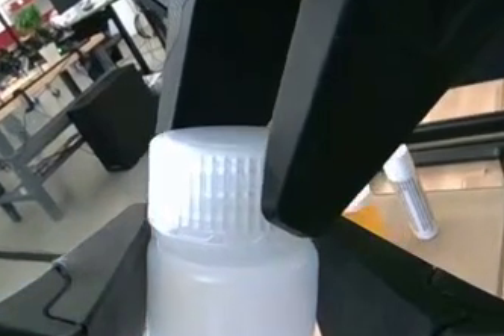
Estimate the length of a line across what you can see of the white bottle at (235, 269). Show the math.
Real size ≈ 3.1 cm
Opposite edges: (149, 269), (317, 269)
Apparent size = 317 - 149 = 168 px
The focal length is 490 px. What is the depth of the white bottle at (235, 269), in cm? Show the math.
Distance = focal length · real size / apparent size = 490 · 3.1 / 168 = 9.0 cm
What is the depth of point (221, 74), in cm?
12.5
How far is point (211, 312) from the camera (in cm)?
8.5
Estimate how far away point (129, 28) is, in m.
3.77
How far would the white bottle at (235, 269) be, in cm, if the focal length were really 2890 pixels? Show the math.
Distance = focal length · real size / apparent size = 2890 · 3.1 / 168 = 53.3 cm
